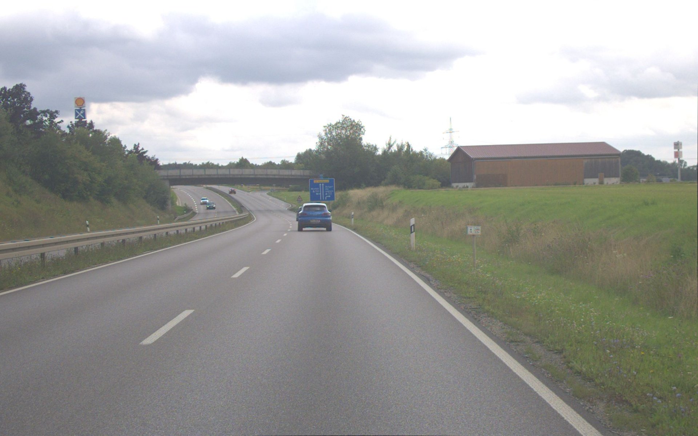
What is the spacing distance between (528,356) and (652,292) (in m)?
9.82

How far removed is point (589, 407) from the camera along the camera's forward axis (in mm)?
9481

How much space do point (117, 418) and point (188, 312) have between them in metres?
8.06

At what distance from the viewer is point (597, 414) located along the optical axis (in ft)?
29.8

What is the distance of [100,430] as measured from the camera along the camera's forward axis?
319 inches

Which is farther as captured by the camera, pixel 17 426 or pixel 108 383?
pixel 108 383

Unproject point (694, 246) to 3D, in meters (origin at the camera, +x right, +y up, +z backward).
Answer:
(6.52, -0.62, -23.37)

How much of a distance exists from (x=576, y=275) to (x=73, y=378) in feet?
62.3

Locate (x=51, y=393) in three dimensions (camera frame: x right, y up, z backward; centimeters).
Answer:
(-233, -141, -983)

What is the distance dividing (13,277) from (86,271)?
12.7ft

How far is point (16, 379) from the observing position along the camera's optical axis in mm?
10632

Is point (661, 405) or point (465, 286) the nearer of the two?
point (661, 405)

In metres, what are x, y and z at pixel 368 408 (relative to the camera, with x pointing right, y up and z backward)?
(0.15, -1.41, -9.03)

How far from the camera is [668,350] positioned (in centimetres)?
1359

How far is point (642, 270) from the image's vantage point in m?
23.6

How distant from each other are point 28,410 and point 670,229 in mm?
20714

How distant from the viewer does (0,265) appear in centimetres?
2446

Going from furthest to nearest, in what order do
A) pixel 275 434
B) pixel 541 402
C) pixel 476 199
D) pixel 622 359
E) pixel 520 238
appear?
pixel 476 199, pixel 520 238, pixel 622 359, pixel 541 402, pixel 275 434

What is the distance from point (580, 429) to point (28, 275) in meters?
18.4

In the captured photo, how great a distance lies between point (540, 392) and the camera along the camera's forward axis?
9.84 metres

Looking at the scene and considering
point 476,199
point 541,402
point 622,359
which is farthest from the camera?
point 476,199

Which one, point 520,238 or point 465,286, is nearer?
point 465,286

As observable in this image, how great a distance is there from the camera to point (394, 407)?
921cm
